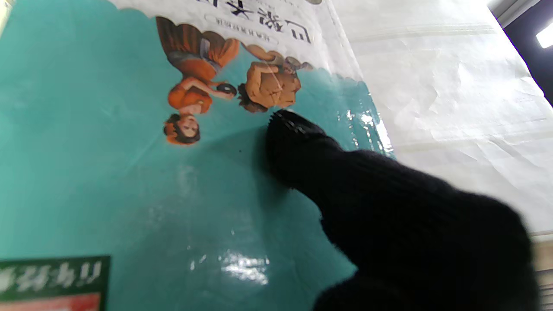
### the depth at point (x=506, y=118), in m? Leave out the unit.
0.646

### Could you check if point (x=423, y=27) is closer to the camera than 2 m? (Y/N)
Y

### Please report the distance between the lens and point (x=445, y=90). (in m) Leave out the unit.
0.637

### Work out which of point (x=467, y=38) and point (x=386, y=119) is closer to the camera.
point (x=386, y=119)

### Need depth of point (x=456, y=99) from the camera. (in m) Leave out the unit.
0.636

